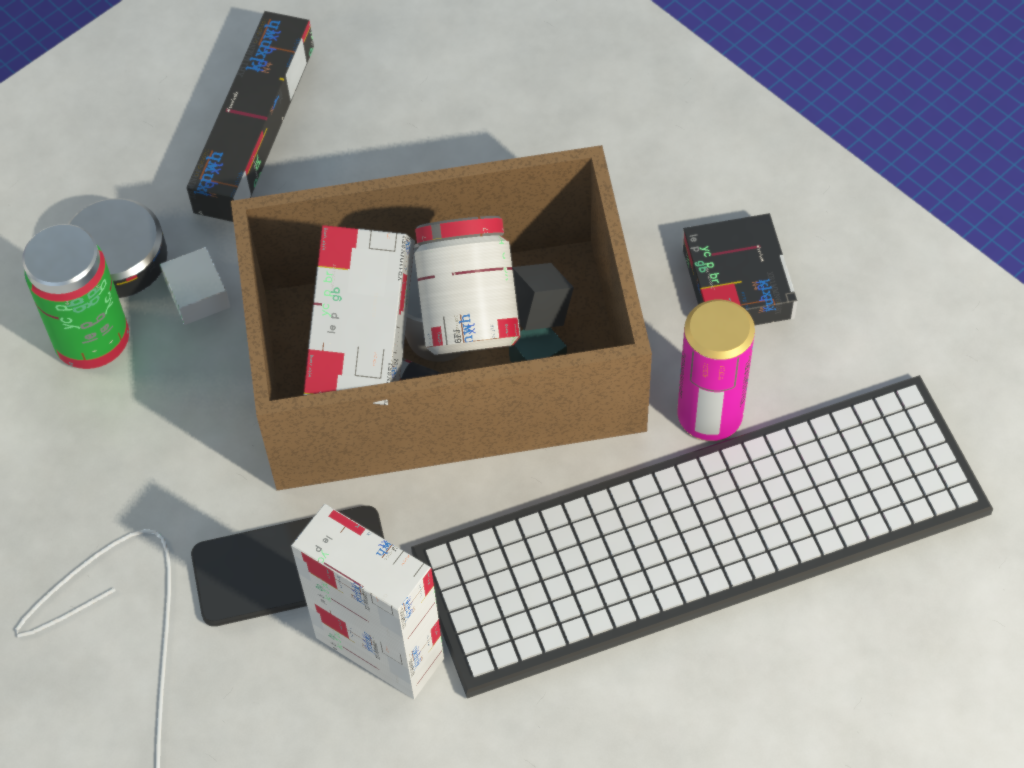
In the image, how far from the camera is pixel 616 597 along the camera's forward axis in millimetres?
1559

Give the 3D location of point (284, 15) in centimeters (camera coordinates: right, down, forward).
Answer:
(-20.3, -32.9, 183.4)

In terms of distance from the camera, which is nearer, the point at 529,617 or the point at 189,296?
the point at 529,617

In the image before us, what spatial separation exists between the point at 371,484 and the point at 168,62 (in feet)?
1.571

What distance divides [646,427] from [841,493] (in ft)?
0.537

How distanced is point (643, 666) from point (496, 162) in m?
0.417

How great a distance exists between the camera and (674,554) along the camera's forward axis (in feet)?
5.170

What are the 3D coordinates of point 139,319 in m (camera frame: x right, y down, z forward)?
(-0.312, -0.054, 1.720)

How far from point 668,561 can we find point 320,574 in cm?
28.8

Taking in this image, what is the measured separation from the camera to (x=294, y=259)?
5.563 ft

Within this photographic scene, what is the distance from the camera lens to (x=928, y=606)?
5.139 feet

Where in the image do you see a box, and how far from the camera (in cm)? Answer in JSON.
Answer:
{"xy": [369, 600], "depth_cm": 142.1}

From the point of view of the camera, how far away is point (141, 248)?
1.714 m

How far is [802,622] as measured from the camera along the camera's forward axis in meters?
1.562

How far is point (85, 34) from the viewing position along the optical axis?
1880 millimetres

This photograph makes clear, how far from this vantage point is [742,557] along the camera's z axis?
157.6 cm

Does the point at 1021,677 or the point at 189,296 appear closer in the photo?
the point at 1021,677

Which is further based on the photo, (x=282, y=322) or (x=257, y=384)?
(x=282, y=322)
